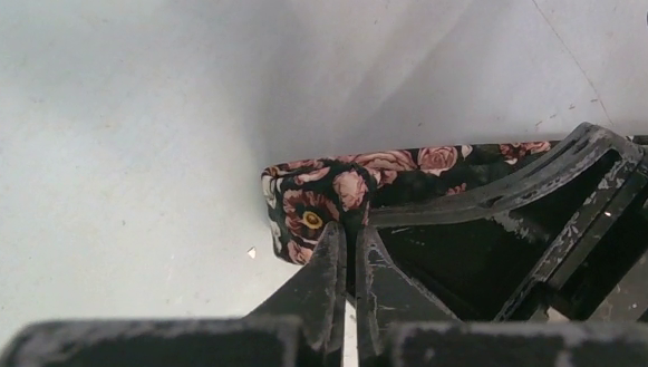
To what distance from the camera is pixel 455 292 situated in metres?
0.16

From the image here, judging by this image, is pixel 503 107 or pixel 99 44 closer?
pixel 99 44

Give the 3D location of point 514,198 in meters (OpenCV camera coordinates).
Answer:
(0.059, 0.004, 0.143)

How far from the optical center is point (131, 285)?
0.603 ft

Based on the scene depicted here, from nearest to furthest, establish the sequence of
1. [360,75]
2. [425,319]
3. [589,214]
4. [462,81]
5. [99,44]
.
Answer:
[425,319]
[589,214]
[99,44]
[360,75]
[462,81]

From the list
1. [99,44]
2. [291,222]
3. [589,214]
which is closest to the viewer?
[589,214]

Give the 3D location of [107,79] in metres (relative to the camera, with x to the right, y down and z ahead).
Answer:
(-0.070, -0.034, 0.161)

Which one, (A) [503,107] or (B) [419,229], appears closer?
(B) [419,229]

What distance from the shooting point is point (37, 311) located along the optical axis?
0.17 metres

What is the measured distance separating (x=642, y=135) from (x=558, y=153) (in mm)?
193

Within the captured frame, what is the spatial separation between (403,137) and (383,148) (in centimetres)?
1.1

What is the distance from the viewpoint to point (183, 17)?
0.543 ft

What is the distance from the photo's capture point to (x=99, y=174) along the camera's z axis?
0.17 m

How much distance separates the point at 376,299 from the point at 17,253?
136mm

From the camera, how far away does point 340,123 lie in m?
0.20

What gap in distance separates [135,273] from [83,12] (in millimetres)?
92

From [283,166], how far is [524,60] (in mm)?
139

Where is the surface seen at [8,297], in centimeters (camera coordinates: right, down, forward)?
(-10.5, 3.8, 16.8)

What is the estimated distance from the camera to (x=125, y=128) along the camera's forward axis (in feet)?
0.55

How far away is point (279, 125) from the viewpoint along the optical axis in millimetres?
191

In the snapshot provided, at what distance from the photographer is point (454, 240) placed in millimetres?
157

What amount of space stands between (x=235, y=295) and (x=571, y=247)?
0.433 feet
